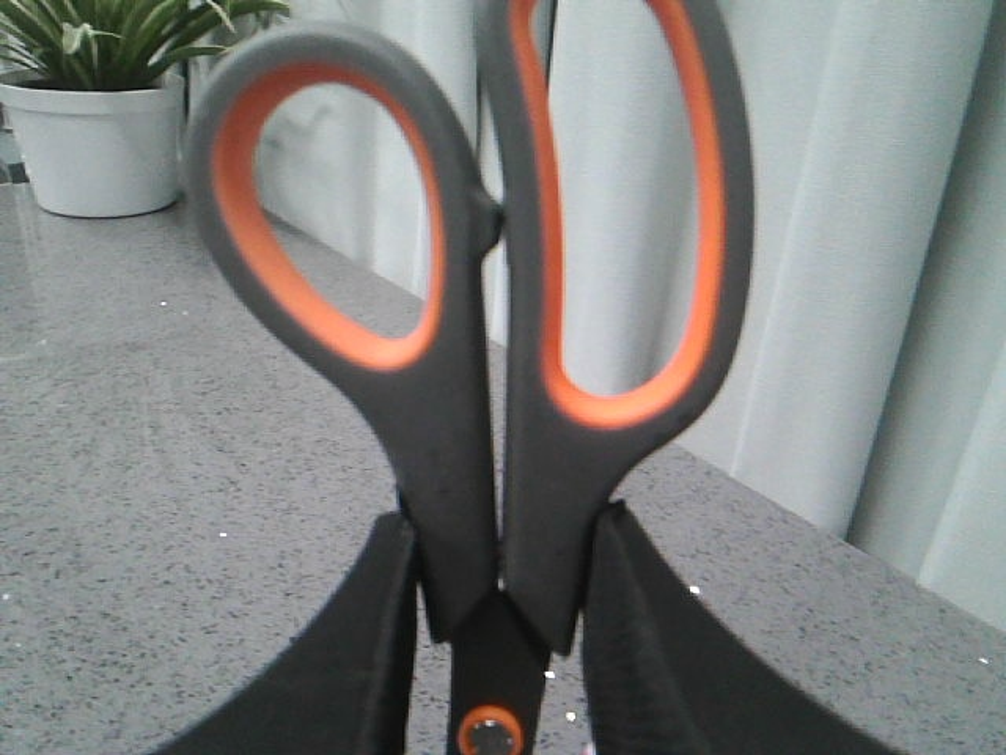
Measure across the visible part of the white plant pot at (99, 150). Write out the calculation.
Actual size ≈ 12.9 cm
Opposite edges: (90, 216), (92, 92)
Apparent size = √((92 − 90)² + (216 − 92)²) = 124 px
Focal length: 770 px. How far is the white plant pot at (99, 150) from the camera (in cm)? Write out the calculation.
Depth = focal length × actual size ÷ apparent size = 770 × 12.9 ÷ 124 = 80.1 cm
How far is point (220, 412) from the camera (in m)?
0.495
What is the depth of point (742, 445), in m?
0.465
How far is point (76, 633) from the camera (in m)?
0.329
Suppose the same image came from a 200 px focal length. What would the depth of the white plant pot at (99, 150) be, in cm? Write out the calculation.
Depth = focal length × actual size ÷ apparent size = 200 × 12.9 ÷ 124 = 20.8 cm
